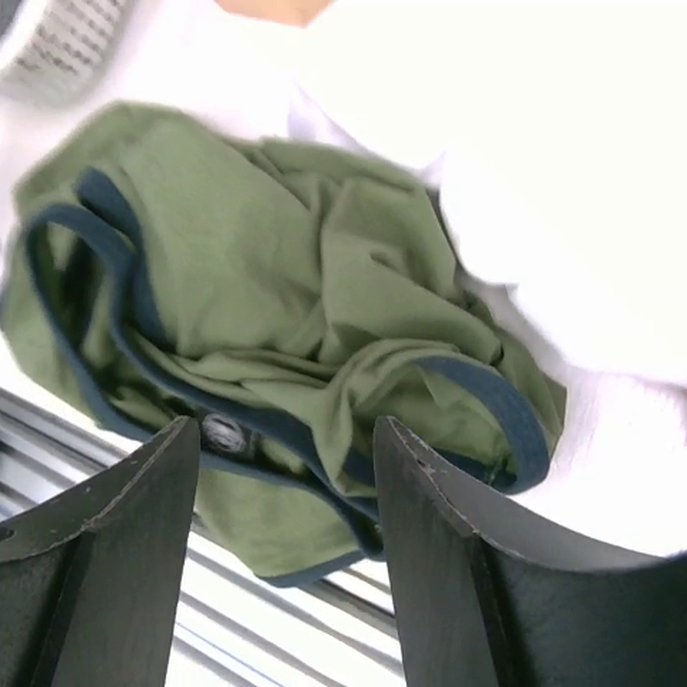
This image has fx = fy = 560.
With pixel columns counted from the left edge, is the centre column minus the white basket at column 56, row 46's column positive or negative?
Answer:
Positive
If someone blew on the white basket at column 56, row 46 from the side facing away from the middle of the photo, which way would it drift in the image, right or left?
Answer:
Right
